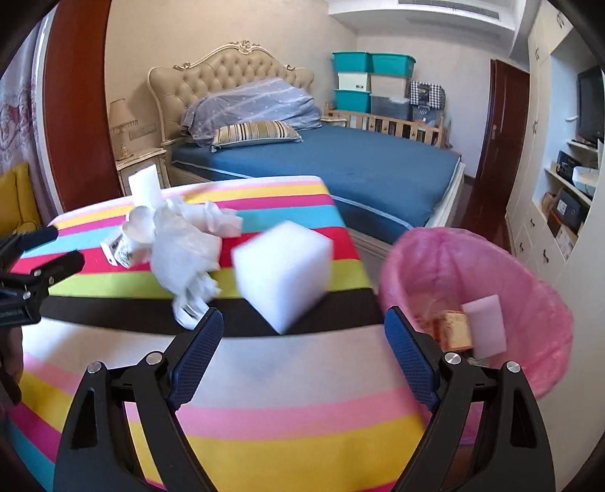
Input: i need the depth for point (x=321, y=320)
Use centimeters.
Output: 19.1 cm
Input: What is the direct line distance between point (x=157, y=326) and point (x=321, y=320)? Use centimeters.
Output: 15.1 cm
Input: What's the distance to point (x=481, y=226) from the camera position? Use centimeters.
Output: 186.7 cm
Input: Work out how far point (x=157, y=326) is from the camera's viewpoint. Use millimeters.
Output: 175 mm
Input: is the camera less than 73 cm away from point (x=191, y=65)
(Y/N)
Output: N
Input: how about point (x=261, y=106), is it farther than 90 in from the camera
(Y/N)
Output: N
